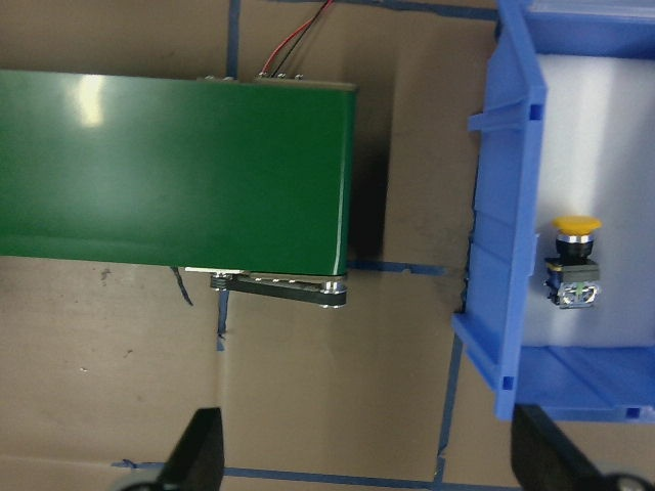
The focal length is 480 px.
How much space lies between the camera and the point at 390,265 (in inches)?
18.37

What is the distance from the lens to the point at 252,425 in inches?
19.70

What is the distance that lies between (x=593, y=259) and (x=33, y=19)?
0.55m

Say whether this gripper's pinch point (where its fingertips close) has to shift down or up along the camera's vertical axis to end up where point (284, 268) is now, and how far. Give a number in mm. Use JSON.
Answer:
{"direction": "up", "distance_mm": 39}

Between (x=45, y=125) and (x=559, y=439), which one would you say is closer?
(x=559, y=439)

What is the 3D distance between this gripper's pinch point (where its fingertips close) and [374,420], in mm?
364

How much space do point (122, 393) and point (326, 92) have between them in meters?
0.37

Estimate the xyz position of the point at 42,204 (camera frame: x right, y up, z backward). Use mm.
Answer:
(-234, 34, -387)

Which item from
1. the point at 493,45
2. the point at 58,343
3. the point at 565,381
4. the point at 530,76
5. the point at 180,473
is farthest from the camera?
the point at 58,343

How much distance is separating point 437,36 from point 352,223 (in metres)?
0.18

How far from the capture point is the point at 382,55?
43.0 centimetres

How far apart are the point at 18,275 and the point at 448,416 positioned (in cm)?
45.9

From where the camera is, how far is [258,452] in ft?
1.66

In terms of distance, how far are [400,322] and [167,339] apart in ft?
0.78

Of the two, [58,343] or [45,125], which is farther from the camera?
[58,343]

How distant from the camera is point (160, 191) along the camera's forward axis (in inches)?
15.15

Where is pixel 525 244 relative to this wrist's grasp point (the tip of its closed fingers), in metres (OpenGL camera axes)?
(0.121, 0.058, -0.162)

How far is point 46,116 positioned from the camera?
374 mm

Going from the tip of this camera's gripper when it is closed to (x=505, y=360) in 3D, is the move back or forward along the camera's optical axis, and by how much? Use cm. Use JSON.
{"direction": "forward", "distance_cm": 17.6}

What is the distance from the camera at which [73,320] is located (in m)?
0.48

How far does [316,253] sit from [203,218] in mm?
97

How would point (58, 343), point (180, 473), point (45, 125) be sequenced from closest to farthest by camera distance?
point (180, 473), point (45, 125), point (58, 343)

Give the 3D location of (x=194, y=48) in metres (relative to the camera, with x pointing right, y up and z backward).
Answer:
(-0.121, 0.178, -0.429)

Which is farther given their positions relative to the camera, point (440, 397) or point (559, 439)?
point (440, 397)

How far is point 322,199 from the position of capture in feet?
1.27

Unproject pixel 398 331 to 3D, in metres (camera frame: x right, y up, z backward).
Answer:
(0.070, -0.087, -0.481)

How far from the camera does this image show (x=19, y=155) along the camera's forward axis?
38.0 centimetres
